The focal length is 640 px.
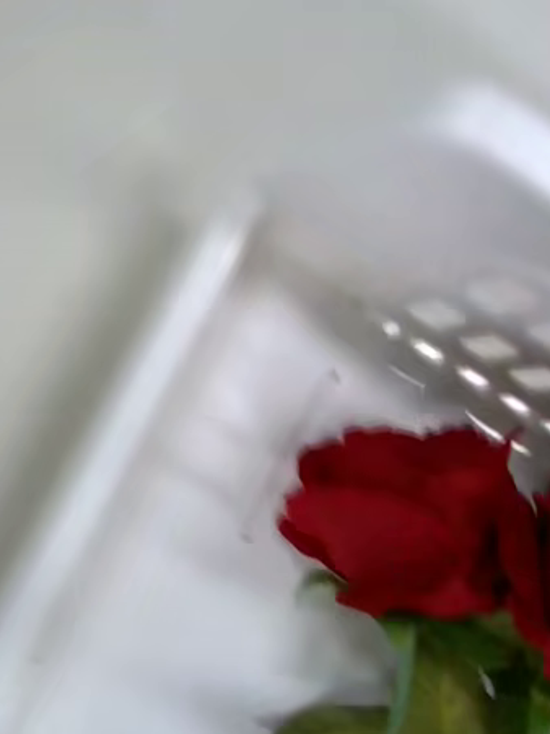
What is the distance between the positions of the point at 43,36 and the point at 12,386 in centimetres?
12.3

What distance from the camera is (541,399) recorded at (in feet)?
0.89

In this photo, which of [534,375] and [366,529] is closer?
[366,529]

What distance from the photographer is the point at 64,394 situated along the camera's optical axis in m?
0.23

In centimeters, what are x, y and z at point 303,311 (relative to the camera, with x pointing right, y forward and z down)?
(1.1, 24.8, -2.1)

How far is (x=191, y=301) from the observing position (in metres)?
0.23

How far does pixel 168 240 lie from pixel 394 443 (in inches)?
4.35

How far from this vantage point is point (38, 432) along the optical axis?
22.8 centimetres

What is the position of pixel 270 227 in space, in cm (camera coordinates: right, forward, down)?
(-0.2, 24.7, -5.3)

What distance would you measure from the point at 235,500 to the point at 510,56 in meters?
0.21

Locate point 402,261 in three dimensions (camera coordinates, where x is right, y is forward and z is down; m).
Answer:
(0.051, 0.260, -0.042)

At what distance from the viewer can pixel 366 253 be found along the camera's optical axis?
25.6 centimetres

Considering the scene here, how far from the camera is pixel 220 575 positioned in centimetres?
24.1

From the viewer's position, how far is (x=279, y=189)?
0.25m

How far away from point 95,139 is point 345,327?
115mm

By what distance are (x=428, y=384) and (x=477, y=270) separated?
5.2 cm

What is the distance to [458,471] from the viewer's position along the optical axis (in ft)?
0.63

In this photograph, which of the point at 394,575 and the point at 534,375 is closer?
the point at 394,575

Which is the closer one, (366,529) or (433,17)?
(366,529)

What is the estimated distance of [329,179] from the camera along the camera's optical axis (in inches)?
10.00

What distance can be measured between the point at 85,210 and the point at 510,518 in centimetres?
17.9
